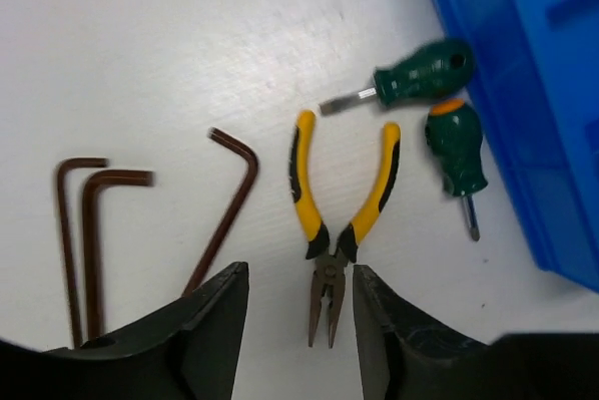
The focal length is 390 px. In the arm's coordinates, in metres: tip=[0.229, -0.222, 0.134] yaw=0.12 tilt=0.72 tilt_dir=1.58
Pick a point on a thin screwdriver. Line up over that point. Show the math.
Thin screwdriver: pixel (439, 68)
Spot straight below the gripper: (289, 222)
Offset right in the image ~ 0.088 m
Offset up in the image ~ 0.095 m
Image right, in the arm's axes = (cos(yaw), sin(yaw)) = (cos(0.12), sin(0.12)) = (0.993, 0.120)
Image up, in the arm's axes = (-sin(yaw), cos(yaw)) = (-0.120, 0.993)
Move = offset right * image right + offset up * image up = 0.088 * (0.993, 0.120) + 0.095 * (-0.120, 0.993) = (0.076, 0.105) m
Goal = tip + move = (0.229, -0.222) + (0.076, 0.105) = (0.305, -0.117) m
Length of the move = sqrt(0.076**2 + 0.105**2) = 0.130 m
Already lined up (within 0.02 m)? 0.130 >= 0.02, so no
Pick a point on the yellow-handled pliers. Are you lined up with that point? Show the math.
Yellow-handled pliers: pixel (328, 279)
Spot straight below the gripper: (289, 222)
Offset right in the image ~ 0.026 m
Offset up in the image ~ -0.038 m
Image right, in the arm's axes = (cos(yaw), sin(yaw)) = (cos(0.12), sin(0.12)) = (0.993, 0.120)
Image up, in the arm's axes = (-sin(yaw), cos(yaw)) = (-0.120, 0.993)
Move = offset right * image right + offset up * image up = 0.026 * (0.993, 0.120) + (-0.038) * (-0.120, 0.993) = (0.030, -0.035) m
Goal = tip + move = (0.229, -0.222) + (0.030, -0.035) = (0.259, -0.257) m
Length of the move = sqrt(0.030**2 + (-0.035)**2) = 0.046 m
Lined up (within 0.02 m)? 0.046 >= 0.02, so no
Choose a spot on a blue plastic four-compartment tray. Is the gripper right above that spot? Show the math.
Blue plastic four-compartment tray: pixel (555, 86)
Spot straight below the gripper: (289, 222)
Offset right in the image ~ 0.123 m
Offset up in the image ~ 0.077 m
Image right, in the arm's axes = (cos(yaw), sin(yaw)) = (cos(0.12), sin(0.12)) = (0.993, 0.120)
Image up, in the arm's axes = (-sin(yaw), cos(yaw)) = (-0.120, 0.993)
Move = offset right * image right + offset up * image up = 0.123 * (0.993, 0.120) + 0.077 * (-0.120, 0.993) = (0.113, 0.091) m
Goal = tip + move = (0.229, -0.222) + (0.113, 0.091) = (0.342, -0.131) m
Length of the move = sqrt(0.113**2 + 0.091**2) = 0.145 m
Lined up (within 0.02 m)? 0.145 >= 0.02, so no
